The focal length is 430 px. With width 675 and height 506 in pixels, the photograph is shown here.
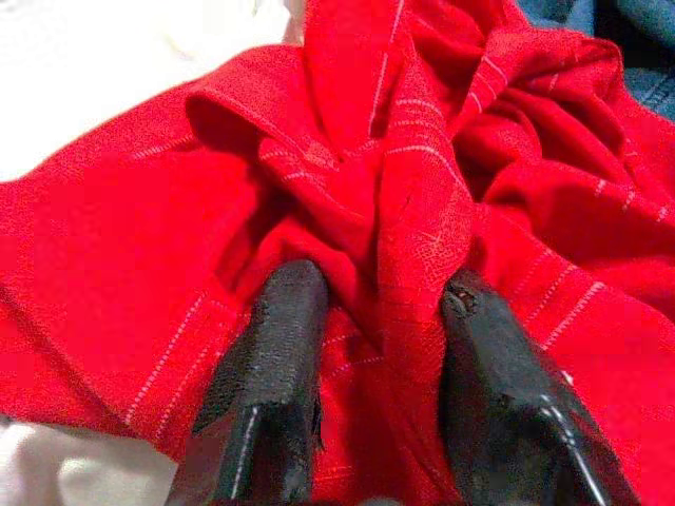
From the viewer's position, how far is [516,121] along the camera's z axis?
0.424ft

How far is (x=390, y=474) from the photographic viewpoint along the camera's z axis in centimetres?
8.9

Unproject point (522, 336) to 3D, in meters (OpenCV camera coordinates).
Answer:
(0.028, 0.013, 0.066)

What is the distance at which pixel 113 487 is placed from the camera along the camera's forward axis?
98 millimetres

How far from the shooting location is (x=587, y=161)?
0.133 m

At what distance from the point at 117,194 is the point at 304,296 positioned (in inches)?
2.04

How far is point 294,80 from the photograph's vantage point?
113 mm

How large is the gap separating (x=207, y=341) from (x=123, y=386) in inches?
0.69

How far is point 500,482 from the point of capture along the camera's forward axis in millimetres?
62

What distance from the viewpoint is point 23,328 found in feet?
0.305

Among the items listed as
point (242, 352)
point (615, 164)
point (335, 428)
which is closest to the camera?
point (242, 352)

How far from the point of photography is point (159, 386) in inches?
3.32

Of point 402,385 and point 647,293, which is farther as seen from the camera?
point 647,293

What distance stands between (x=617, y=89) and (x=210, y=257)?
15.1 centimetres

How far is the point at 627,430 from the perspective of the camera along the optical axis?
0.282 feet

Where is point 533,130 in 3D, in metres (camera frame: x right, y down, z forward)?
(0.058, -0.038, 0.129)

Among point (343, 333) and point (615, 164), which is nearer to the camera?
point (343, 333)

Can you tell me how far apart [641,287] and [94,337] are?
12.8cm

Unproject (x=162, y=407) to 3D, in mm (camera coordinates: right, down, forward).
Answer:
(-34, 30, 83)

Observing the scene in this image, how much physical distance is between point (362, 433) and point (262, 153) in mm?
65

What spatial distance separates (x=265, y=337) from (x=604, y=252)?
0.095 meters

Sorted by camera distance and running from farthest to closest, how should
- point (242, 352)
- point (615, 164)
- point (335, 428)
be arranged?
1. point (615, 164)
2. point (335, 428)
3. point (242, 352)
